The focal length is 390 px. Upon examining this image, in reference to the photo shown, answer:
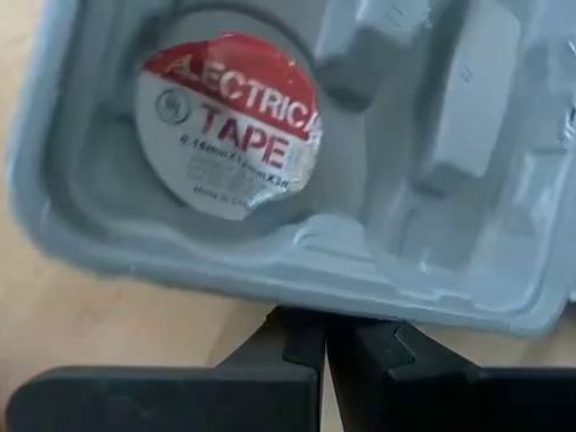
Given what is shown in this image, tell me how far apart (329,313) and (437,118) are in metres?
0.059

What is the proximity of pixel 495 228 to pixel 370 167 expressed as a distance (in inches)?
1.51

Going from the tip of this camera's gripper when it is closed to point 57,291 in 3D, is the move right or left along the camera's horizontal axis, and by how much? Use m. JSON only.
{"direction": "left", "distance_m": 0.063}

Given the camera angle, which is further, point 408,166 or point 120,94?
point 408,166

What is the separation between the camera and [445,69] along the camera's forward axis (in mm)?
102

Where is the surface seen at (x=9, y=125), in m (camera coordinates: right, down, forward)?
(-0.063, -0.020, 0.086)

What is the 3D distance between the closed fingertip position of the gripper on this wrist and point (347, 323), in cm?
3.3

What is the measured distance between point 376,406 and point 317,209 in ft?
0.153

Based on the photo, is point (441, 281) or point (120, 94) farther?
point (441, 281)

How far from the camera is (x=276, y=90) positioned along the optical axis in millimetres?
85

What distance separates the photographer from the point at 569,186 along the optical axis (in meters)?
0.105

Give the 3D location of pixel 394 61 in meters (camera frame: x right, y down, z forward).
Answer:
(0.027, -0.040, 0.100)

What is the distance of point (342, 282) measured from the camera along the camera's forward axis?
0.082 meters

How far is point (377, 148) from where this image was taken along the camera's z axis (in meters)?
0.102

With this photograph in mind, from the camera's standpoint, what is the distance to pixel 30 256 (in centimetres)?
8.7

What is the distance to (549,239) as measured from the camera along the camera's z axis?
0.102 meters

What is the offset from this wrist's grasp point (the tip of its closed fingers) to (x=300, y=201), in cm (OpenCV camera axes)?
(-0.6, -2.4, -1.7)

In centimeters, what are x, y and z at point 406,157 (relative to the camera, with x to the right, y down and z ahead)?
(3.1, -1.5, 10.3)

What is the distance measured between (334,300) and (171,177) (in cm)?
4.1

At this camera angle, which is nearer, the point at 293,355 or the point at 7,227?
the point at 293,355

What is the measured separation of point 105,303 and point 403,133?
87 mm

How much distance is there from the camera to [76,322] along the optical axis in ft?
0.299

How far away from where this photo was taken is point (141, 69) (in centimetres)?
7.6
